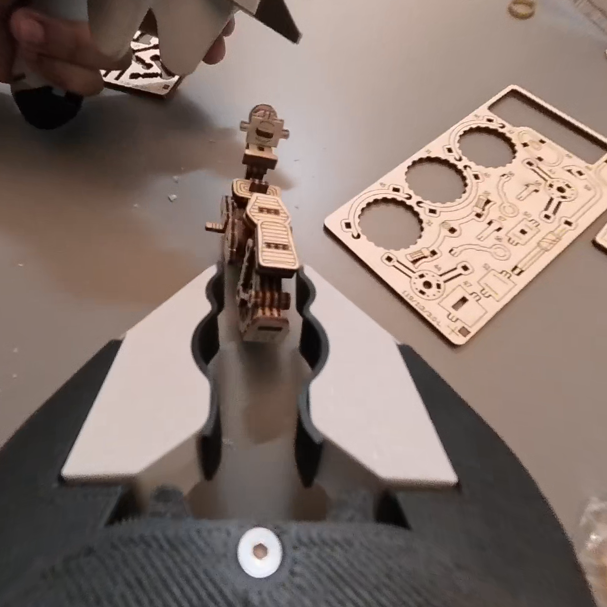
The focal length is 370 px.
<question>Quick one: depth of the point at (50,276)? [cm] Leave out the unit.</question>
<answer>17.4</answer>
<question>Quick one: depth of the point at (88,461)? [cm] Leave out the unit.</question>
<answer>6.1</answer>
<question>Quick one: depth of the point at (393,250)? [cm] Leave out the unit.</question>
<answer>19.2</answer>
<question>Quick one: depth of the point at (22,66)? [cm] Leave out the unit.</question>
<answer>18.6</answer>
<question>Quick one: depth of the point at (535,190)? [cm] Leave out the unit.</question>
<answer>21.5</answer>
<question>Quick one: depth of the point at (286,267)? [cm] Leave out the unit.</question>
<answer>12.5</answer>
<question>Would the point at (292,85) be more than 10 centimeters from the camera in this shot? Reply YES or NO.</question>
<answer>YES</answer>
<question>Find the distance between the point at (22,66) and the point at (286,267). [cm] Leave out the unit.</question>
<answer>20.3</answer>
